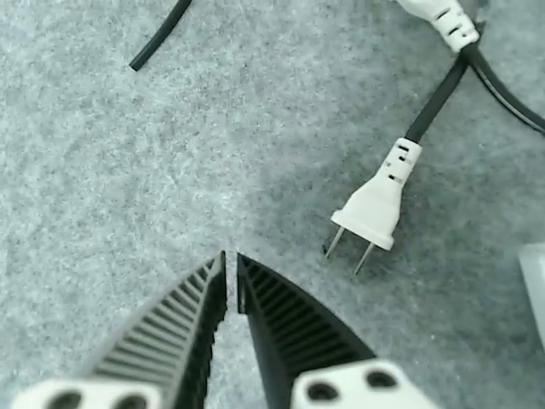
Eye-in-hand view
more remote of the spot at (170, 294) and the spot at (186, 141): the spot at (186, 141)
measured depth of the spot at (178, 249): 16 cm
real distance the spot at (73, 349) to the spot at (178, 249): 7 cm
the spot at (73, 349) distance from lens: 17 cm
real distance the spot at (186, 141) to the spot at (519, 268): 13 cm
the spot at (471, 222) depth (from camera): 13 cm
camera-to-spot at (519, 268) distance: 13 cm
